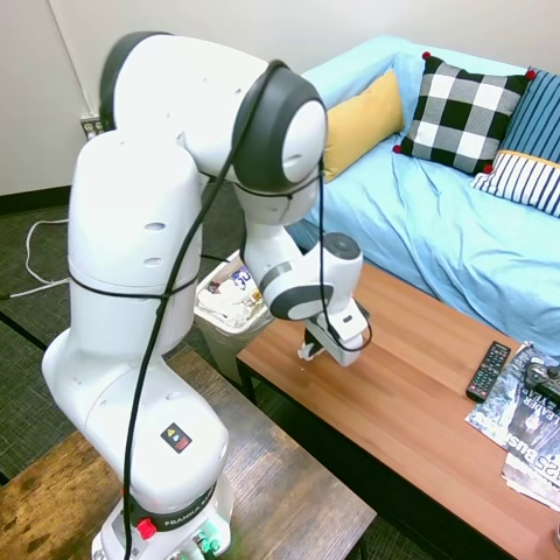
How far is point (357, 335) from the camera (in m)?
0.86
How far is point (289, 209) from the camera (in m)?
0.56
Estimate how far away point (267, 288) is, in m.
0.75
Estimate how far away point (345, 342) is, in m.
0.85
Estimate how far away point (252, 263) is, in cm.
77.8
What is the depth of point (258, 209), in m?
0.57
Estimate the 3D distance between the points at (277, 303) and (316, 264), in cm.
9.1
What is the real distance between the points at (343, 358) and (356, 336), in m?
0.05
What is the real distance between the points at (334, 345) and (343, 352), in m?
0.03
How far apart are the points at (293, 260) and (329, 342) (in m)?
0.21
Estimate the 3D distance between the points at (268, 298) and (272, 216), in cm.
21.0
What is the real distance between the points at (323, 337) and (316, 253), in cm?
22.4
